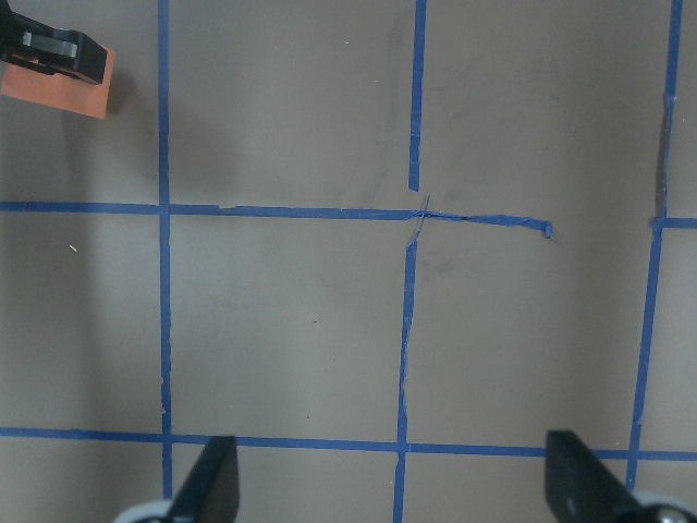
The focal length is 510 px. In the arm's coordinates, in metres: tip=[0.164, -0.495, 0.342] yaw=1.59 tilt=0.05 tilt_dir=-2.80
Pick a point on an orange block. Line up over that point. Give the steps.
Orange block: at (66, 93)
Where the gripper would land: (371, 302)
Gap right in the image ≈ -0.254 m
Gap up in the image ≈ 0.194 m
Image right, in the arm's axes = (cos(yaw), sin(yaw)) = (cos(1.59), sin(1.59)) = (-0.019, 1.000)
Image up, in the arm's axes = (-sin(yaw), cos(yaw)) = (-1.000, -0.019)
Move = gap right × image right + gap up × image up = -0.254 × (-0.019, 1.000) + 0.194 × (-1.000, -0.019) = (-0.189, -0.258) m
Goal = tip + move = (0.164, -0.495) + (-0.189, -0.258) = (-0.025, -0.753) m
Distance to move = √((-0.189)² + (-0.258)²) = 0.320 m
Lined up to begin with (within 0.02 m)? 0.320 ≥ 0.02, so no
